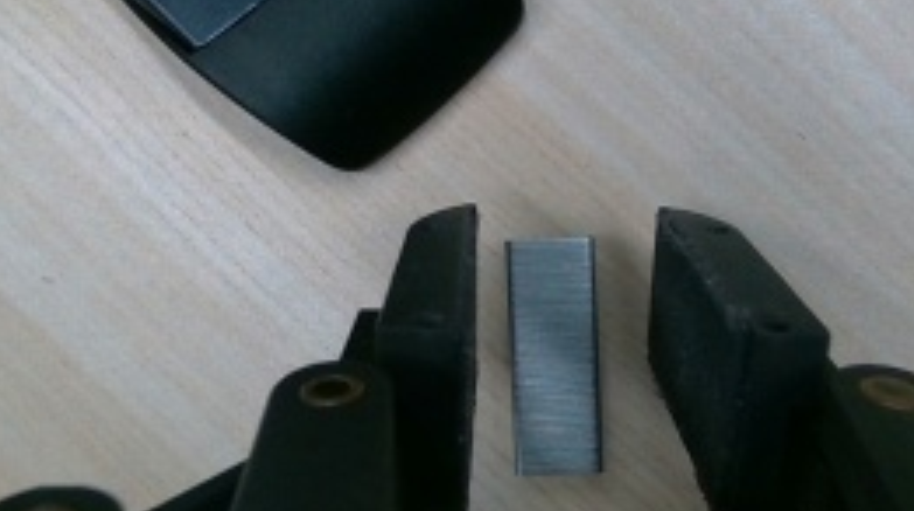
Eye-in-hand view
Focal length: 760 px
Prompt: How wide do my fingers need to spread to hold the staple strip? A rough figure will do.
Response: It measures about 1 centimetre.

